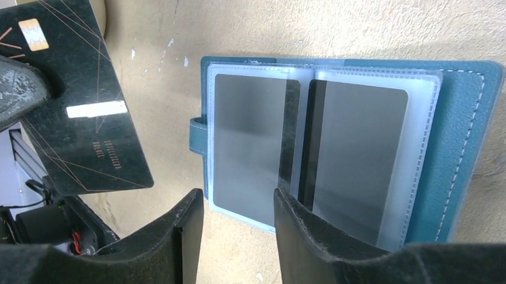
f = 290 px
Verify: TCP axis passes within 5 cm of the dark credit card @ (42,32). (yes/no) no
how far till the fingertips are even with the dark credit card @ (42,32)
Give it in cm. 2.9 cm
